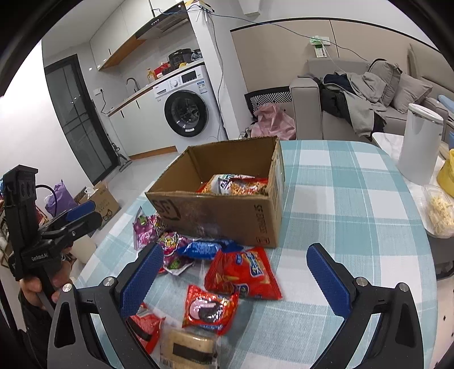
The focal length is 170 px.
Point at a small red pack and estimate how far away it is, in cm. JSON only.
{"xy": [245, 272], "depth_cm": 21.0}
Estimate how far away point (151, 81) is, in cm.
193.0
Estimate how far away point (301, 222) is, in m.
0.31
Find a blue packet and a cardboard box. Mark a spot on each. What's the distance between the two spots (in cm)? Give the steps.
Blue packet: pixel (201, 250), depth ≈ 25.8 cm
Cardboard box: pixel (249, 219), depth ≈ 24.6 cm
Offset across the image ≈ 9.0 cm
Depth offset = 25.8 - 24.6 = 1.2 cm
Distance = √(offset across the image² + depth offset²) = √(9.0² + 1.2²) = 9.1 cm
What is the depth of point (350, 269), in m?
0.21
